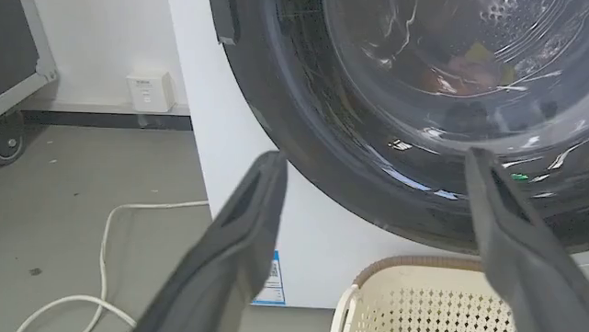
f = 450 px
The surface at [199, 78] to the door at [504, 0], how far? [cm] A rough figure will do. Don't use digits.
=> Thirty-three centimetres
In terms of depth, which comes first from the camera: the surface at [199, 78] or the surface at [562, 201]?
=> The surface at [562, 201]
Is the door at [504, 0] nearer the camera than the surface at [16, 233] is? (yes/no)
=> Yes
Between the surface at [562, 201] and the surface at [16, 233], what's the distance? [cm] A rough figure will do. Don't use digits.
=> Ninety-seven centimetres
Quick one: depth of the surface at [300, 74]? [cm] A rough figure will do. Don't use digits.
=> Forty-five centimetres
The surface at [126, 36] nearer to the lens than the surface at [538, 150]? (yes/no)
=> No
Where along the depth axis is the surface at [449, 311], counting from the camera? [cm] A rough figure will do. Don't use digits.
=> Fifty-nine centimetres
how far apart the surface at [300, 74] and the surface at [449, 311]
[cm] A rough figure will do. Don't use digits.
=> Thirty-eight centimetres
